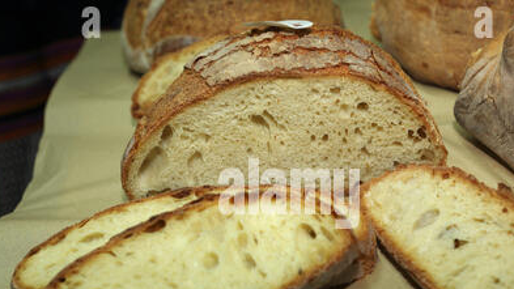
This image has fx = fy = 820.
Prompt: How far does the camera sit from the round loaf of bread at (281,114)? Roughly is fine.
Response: 64cm

